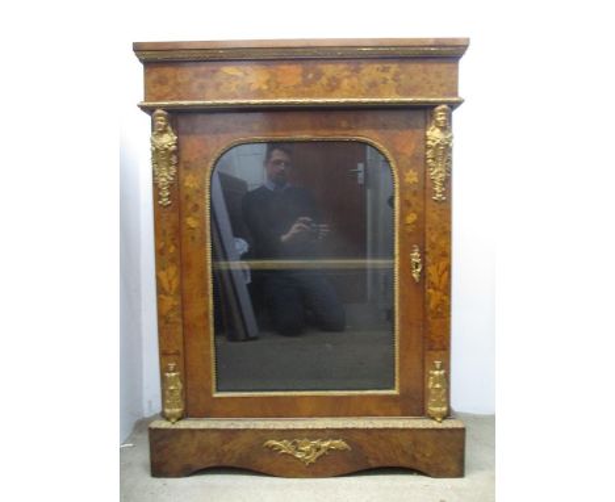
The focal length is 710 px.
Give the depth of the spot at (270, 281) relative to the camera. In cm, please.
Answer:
The distance between the lens and the spot at (270, 281) is 180.2cm.
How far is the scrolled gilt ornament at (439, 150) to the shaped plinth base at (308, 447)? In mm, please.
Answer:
The scrolled gilt ornament at (439, 150) and the shaped plinth base at (308, 447) are 800mm apart.
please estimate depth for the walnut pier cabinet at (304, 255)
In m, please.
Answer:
In camera coordinates, the walnut pier cabinet at (304, 255) has a depth of 1.798m.
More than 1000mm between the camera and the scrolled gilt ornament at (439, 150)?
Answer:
Yep
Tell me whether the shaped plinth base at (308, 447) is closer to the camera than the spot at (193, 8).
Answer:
Yep
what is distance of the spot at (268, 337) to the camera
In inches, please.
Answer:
The spot at (268, 337) sits 71.0in from the camera.
